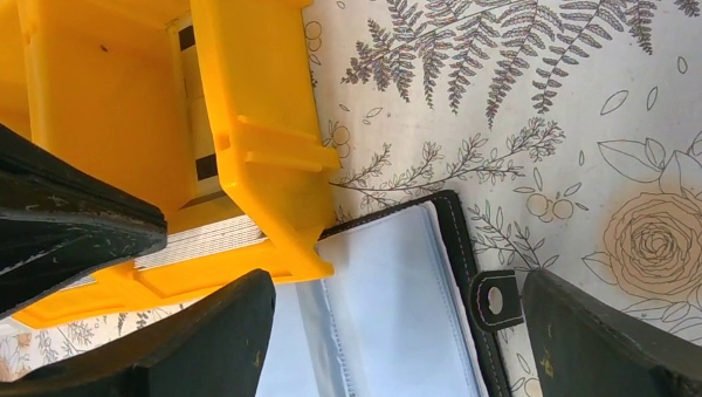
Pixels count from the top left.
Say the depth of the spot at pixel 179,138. 31.2 centimetres, roughly.
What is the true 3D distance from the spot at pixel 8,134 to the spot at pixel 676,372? I'd say 20.2 centimetres.
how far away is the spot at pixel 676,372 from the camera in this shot Roughly 6.7 centimetres from the viewpoint.
